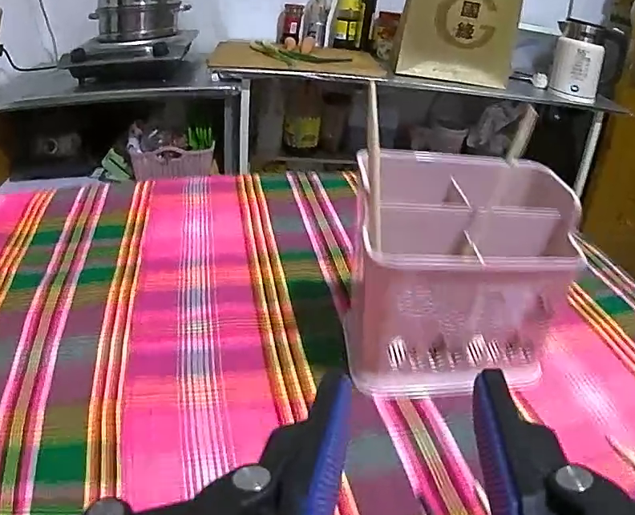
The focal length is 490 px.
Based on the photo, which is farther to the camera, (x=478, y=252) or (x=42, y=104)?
(x=42, y=104)

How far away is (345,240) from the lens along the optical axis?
19.90 inches

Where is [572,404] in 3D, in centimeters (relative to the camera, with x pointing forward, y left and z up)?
(31.9, -18.5, -11.1)

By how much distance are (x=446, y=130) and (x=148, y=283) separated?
4.396 ft

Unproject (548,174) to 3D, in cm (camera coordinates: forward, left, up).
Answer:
(33.6, -17.0, 6.3)

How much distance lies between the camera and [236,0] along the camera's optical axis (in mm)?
1397

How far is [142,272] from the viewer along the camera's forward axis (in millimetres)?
436

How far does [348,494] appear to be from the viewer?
10.35 inches

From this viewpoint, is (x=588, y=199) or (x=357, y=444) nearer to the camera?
(x=357, y=444)

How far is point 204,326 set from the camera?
1.253 ft

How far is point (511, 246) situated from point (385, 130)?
128.9 cm

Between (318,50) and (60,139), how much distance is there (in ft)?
2.51

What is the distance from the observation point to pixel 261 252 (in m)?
0.48

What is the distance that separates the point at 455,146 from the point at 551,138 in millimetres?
362

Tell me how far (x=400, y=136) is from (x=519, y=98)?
0.49 metres

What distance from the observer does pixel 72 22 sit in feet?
4.45

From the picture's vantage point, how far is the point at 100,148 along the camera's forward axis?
4.167ft

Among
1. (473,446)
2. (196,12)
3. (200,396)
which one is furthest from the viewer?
(196,12)

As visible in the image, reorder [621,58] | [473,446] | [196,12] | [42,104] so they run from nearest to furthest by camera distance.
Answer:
[473,446] → [42,104] → [621,58] → [196,12]

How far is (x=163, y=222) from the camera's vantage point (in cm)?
51.6

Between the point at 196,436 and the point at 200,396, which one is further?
the point at 200,396

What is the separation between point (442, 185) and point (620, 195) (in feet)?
4.79

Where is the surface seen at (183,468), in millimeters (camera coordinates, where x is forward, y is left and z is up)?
(271, 85, -125)
